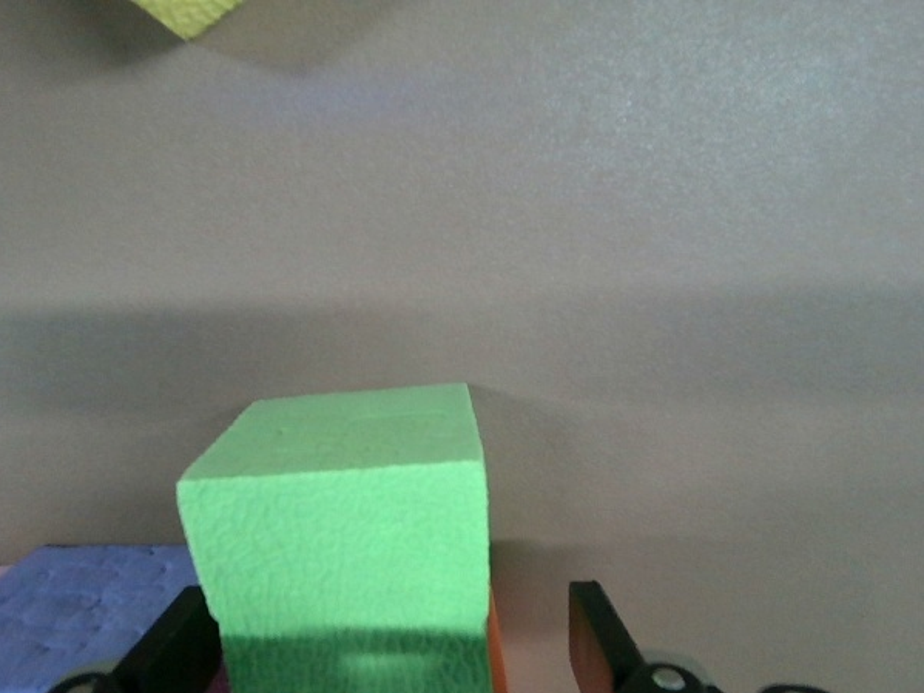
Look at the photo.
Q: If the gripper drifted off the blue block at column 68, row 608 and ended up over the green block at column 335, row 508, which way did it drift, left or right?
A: Right
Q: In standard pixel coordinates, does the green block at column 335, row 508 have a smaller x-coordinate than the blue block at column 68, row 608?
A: No
